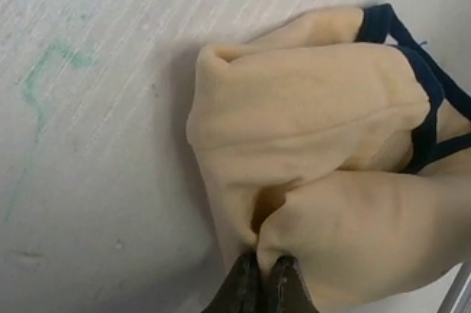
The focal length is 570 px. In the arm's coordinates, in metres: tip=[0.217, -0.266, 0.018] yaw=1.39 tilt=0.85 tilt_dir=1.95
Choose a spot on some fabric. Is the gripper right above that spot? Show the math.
Fabric: at (336, 142)
Spot straight below the gripper: (244, 246)
Offset right in the image ≈ 0.018 m
Offset up in the image ≈ 0.031 m
Image right, in the arm's axes = (cos(yaw), sin(yaw)) = (cos(1.39), sin(1.39)) = (0.180, 0.984)
Image up, in the arm's axes = (-sin(yaw), cos(yaw)) = (-0.984, 0.180)
Move = offset right × image right + offset up × image up = 0.018 × (0.180, 0.984) + 0.031 × (-0.984, 0.180) = (-0.027, 0.023) m
Target = tip + move = (0.217, -0.266) + (-0.027, 0.023) = (0.190, -0.243) m
Distance to move = √((-0.027)² + 0.023²) = 0.035 m
Lined up (within 0.02 m)? 0.035 ≥ 0.02, so no
